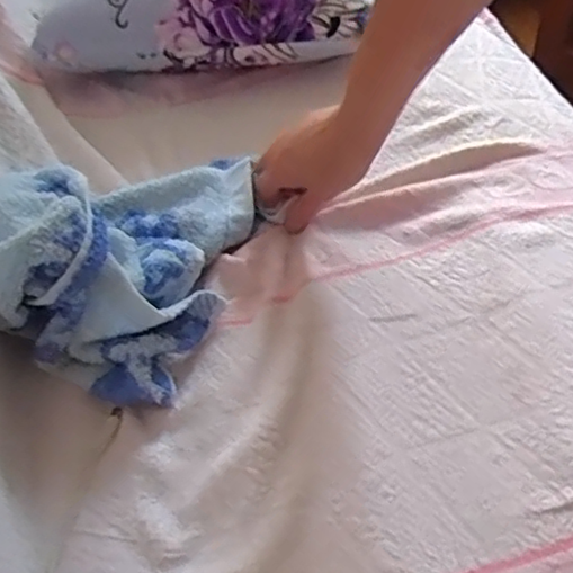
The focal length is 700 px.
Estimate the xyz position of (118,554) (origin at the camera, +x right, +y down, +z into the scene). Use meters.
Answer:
(-0.098, 0.157, 0.401)

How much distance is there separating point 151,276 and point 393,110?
203 mm

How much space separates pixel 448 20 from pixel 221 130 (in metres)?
0.334

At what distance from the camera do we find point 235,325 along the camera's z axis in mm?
508

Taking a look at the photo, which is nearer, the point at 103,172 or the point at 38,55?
the point at 103,172

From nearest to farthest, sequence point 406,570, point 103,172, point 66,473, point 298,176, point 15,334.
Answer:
point 406,570 → point 66,473 → point 15,334 → point 298,176 → point 103,172

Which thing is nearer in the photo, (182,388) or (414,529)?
(414,529)

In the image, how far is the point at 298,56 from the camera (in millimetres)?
693

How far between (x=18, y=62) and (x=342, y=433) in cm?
53.9

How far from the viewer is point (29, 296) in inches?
16.61

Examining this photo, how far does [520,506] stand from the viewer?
0.402m

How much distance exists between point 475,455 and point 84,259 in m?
0.267

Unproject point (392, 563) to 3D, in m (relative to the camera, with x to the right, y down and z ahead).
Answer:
(0.059, 0.156, 0.386)

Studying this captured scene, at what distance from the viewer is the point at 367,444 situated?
0.438 meters

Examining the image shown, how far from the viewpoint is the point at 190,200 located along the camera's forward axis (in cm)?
55.4

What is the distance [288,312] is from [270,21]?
11.99 inches

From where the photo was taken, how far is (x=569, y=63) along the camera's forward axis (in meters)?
1.098

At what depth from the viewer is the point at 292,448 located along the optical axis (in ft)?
1.437

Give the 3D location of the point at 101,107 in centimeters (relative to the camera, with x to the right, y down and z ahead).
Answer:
(-18.6, -18.0, 70.9)

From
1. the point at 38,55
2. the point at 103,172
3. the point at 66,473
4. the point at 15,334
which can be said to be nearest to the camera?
the point at 66,473

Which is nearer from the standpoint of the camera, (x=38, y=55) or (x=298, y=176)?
(x=298, y=176)

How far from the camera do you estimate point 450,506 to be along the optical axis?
40.7 cm

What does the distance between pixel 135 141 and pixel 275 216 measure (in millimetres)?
195
